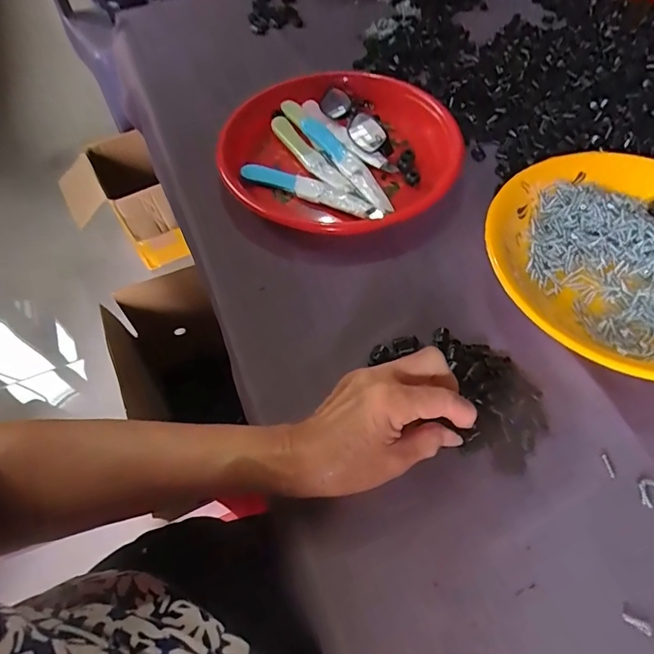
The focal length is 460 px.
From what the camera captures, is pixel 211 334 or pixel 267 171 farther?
pixel 211 334

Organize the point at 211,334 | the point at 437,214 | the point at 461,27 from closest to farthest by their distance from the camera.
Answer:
the point at 437,214, the point at 461,27, the point at 211,334

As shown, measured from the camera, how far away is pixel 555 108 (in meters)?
0.481

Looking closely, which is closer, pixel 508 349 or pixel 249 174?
pixel 508 349

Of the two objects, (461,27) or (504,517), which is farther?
(461,27)

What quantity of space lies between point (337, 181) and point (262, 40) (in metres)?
0.394

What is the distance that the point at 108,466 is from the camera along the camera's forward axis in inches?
11.84

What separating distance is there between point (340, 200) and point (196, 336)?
512mm

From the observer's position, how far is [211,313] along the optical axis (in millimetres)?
843

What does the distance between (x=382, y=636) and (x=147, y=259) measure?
1040 mm

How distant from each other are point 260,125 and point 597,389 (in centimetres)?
43.6

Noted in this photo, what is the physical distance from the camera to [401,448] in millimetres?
301

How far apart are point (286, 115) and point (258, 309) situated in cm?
27.3

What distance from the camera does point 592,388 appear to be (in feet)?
1.148

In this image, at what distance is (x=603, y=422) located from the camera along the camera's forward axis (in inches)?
13.39

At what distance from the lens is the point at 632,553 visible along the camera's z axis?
30.0cm

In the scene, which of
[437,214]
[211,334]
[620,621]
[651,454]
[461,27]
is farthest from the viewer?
[211,334]

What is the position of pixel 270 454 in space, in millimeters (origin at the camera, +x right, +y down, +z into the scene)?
(-37, 84, 304)

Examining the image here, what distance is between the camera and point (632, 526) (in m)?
0.308

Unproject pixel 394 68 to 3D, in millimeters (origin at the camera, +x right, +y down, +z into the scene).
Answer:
(85, -326, 580)

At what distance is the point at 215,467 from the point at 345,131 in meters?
0.389

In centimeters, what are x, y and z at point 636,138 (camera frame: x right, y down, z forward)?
(31.1, -19.0, 46.3)

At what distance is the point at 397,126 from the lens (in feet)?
1.681
